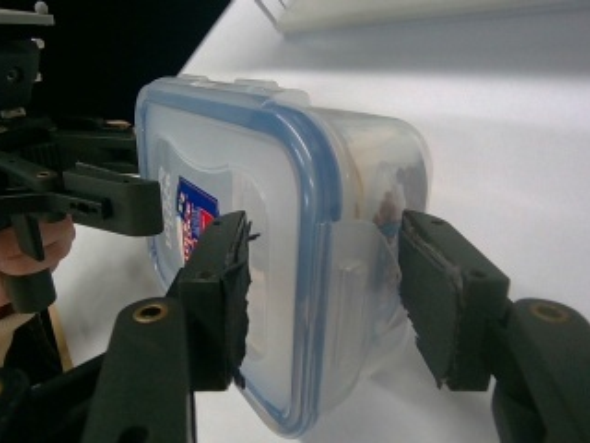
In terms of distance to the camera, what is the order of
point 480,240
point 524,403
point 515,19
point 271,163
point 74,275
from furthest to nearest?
point 74,275 > point 515,19 > point 480,240 > point 271,163 > point 524,403

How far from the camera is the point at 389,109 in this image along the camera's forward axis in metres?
0.222

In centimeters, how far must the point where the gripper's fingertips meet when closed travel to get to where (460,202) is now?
8.5

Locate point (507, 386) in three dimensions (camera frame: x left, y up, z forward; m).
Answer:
(-0.035, -0.027, 0.066)

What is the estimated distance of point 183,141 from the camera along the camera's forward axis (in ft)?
0.512

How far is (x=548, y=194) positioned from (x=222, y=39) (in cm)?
37.8

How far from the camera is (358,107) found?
0.238m

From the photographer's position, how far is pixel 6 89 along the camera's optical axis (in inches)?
7.99

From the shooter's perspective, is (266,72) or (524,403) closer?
(524,403)

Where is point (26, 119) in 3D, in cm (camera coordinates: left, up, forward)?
(14.7, 5.6, 21.6)

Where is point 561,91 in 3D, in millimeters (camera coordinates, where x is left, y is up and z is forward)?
(-109, 53, 164)

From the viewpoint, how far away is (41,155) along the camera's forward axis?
0.675 feet

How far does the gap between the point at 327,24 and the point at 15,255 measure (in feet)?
0.829

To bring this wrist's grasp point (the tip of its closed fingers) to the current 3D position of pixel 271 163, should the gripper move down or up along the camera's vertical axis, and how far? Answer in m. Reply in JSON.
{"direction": "up", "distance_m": 0.020}

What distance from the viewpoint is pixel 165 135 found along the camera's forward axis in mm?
171

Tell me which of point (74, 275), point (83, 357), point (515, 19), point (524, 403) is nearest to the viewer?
point (524, 403)

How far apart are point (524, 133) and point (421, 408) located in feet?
0.382

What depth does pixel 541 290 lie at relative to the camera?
135 mm

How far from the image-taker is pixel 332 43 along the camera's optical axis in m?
0.289

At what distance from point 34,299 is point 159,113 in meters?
0.155

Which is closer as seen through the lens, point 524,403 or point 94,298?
point 524,403

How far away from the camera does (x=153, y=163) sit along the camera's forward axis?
0.191 metres

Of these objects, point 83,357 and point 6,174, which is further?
point 83,357

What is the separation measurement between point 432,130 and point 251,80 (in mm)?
195

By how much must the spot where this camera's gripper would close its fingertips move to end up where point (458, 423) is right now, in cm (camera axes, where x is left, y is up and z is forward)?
(-4.6, -6.0, 1.9)

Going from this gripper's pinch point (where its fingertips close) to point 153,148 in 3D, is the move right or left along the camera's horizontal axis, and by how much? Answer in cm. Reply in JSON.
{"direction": "left", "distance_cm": 7.3}

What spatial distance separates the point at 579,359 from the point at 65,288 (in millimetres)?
414
